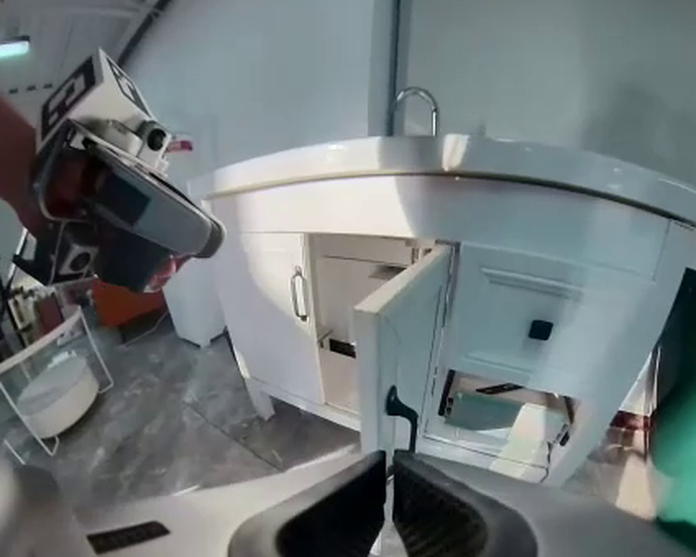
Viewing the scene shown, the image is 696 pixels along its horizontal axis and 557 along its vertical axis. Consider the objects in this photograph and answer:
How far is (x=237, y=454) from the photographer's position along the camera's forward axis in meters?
0.660

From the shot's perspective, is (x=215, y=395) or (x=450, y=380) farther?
(x=215, y=395)

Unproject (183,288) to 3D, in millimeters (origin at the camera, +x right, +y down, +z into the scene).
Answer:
(-905, 25, 1289)

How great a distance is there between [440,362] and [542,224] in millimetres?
277

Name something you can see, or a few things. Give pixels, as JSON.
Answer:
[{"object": "door", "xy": [404, 326]}]

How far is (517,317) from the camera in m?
0.306

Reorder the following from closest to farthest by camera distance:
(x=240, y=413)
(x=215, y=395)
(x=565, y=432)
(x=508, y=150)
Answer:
(x=508, y=150)
(x=565, y=432)
(x=240, y=413)
(x=215, y=395)

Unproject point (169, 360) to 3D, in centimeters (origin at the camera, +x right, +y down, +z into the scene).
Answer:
(-102.4, 41.4, 124.5)

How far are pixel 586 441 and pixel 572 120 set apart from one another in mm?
930

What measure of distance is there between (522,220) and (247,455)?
92.4 cm

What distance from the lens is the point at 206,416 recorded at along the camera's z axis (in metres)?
0.828

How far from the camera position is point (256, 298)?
64.1 centimetres

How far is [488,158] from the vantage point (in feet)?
0.924

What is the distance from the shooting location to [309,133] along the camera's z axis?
947mm

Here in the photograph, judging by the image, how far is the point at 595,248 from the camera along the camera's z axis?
23.2cm

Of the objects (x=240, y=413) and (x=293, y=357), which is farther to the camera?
(x=240, y=413)

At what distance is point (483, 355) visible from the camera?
0.350 metres

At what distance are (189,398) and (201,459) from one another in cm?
36.3
